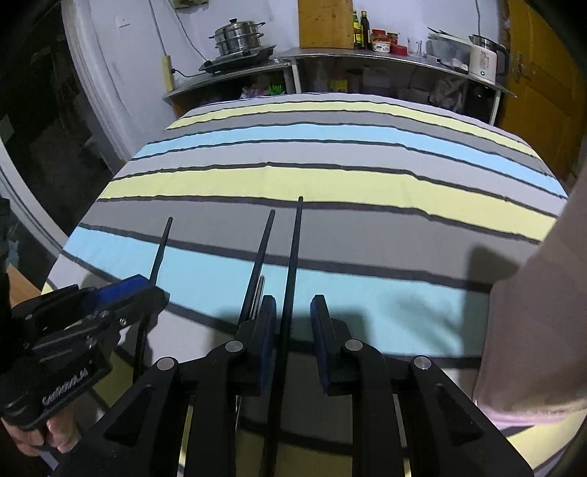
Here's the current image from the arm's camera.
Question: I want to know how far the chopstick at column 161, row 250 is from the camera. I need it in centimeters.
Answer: Maybe 17.1 cm.

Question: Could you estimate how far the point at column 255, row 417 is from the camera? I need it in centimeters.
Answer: The point at column 255, row 417 sits about 9.2 cm away.

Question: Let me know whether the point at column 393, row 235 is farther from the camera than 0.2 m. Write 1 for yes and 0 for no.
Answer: 0

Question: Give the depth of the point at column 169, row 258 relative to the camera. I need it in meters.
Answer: 0.164 m from the camera.

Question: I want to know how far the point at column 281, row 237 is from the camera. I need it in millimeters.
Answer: 158 mm from the camera.

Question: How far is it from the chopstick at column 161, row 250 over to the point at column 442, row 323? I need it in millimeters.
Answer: My estimate is 215 mm.

